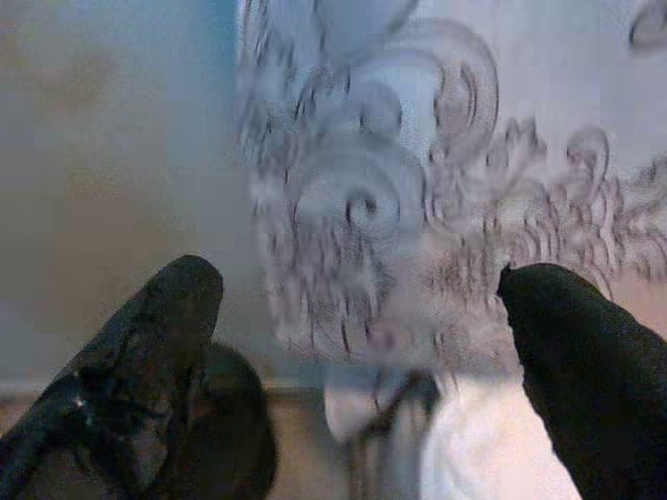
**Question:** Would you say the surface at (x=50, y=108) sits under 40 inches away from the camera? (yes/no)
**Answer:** Yes.

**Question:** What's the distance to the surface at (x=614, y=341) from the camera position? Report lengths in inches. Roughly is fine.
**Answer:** Its depth is about 3 inches.

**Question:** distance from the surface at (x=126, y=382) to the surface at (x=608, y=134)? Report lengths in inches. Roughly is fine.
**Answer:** It comes to 9 inches.

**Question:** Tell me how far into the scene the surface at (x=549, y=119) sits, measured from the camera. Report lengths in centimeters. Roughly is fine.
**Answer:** The surface at (x=549, y=119) sits about 20 centimeters away.

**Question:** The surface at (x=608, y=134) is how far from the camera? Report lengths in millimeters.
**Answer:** I'd say 204 millimeters.

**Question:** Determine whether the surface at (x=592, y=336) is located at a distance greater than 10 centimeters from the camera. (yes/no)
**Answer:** No.

